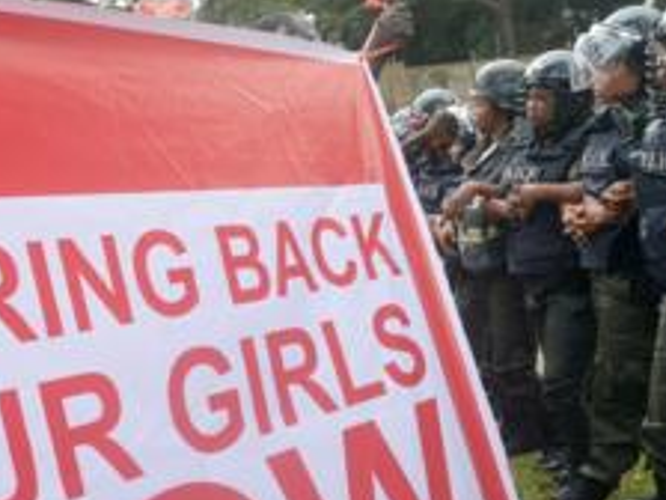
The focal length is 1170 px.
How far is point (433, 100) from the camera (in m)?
7.910
